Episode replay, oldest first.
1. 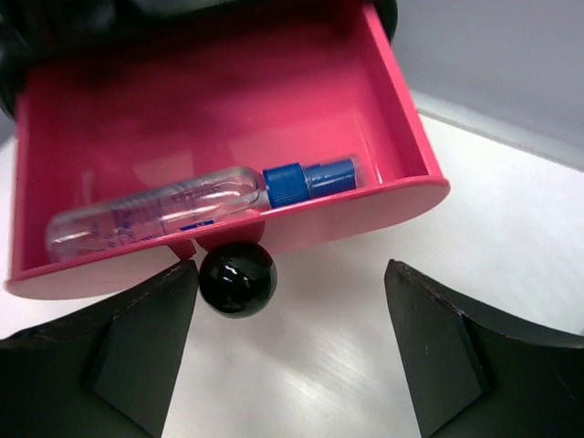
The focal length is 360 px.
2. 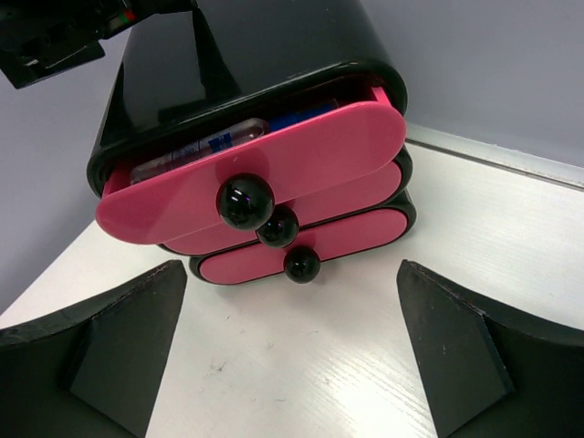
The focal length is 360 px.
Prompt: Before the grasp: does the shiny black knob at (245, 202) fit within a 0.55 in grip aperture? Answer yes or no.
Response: No

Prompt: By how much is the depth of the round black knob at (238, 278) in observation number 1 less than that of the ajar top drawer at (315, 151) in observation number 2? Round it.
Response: 2 in

